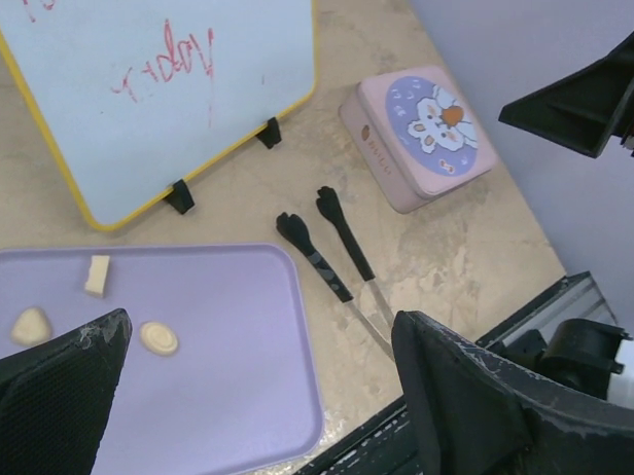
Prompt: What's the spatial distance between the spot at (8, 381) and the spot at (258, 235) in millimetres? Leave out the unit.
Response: 421

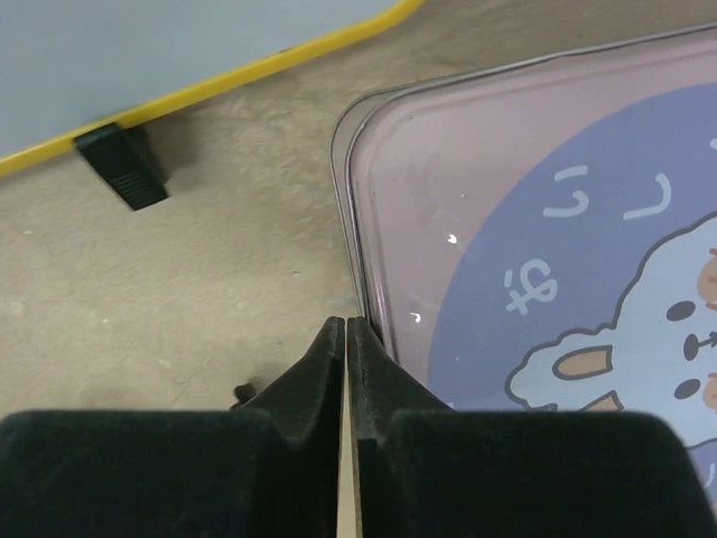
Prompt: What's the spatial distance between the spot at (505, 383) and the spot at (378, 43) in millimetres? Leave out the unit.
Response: 124

